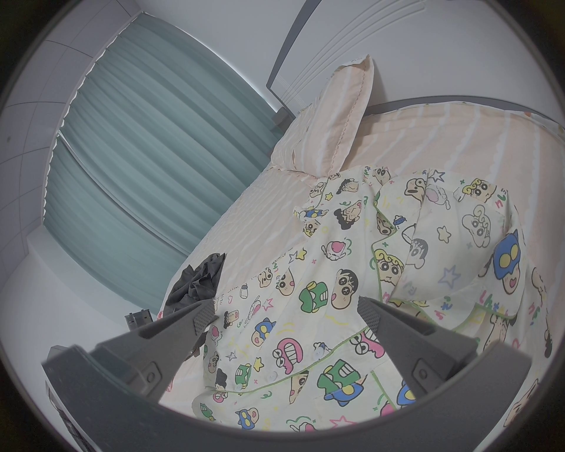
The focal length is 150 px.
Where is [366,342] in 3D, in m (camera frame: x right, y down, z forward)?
(0.090, 0.123, 0.125)

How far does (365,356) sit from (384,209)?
195mm

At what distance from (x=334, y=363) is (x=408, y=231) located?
7.25 inches

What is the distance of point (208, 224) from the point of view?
4.963 ft

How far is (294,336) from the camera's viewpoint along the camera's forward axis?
189 mm

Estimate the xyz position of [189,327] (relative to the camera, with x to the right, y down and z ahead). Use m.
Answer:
(-0.046, 0.050, 0.060)

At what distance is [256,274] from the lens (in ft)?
1.17

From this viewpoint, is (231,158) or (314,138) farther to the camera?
(231,158)

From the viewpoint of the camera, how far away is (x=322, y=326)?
0.17 metres

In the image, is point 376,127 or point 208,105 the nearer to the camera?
point 376,127

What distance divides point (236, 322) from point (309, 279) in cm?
20.0

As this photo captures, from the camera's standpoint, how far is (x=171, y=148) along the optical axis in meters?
1.12

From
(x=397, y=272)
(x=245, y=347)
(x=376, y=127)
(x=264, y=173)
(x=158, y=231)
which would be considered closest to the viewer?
(x=397, y=272)

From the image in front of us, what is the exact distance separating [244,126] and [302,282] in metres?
1.50

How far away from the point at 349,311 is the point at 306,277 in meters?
0.09

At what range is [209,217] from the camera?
149.0 centimetres

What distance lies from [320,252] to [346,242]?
4.6 centimetres

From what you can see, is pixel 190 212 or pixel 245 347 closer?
pixel 245 347

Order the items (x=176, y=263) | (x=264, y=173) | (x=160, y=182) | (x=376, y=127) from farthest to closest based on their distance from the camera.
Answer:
(x=176, y=263), (x=160, y=182), (x=264, y=173), (x=376, y=127)

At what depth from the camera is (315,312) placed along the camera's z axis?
0.20 metres

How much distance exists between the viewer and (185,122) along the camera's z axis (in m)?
1.07

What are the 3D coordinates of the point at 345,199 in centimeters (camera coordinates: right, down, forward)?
(12.4, -5.3, 28.4)

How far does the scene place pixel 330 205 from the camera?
0.30 m
